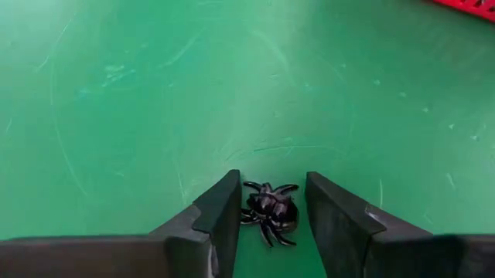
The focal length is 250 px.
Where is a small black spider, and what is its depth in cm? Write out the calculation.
Position in the image: (270, 212)
Edge pixels: (267, 244), (271, 186)
Apparent size = √((271 − 267)² + (244 − 186)²) = 58 px
Real size ≈ 2.4 cm
Distance from the camera = focal length × real size ÷ apparent size = 250 × 2.4 ÷ 58 = 10.3 cm
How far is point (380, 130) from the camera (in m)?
0.109
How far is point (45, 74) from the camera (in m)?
0.127
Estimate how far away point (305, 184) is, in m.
0.108
